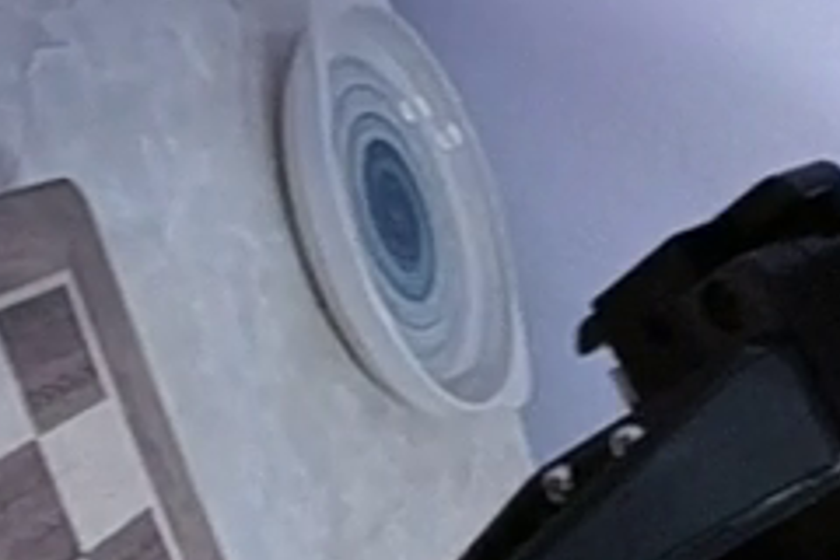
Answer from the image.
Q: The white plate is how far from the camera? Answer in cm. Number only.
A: 54.9
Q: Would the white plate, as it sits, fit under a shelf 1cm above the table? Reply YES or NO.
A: NO.
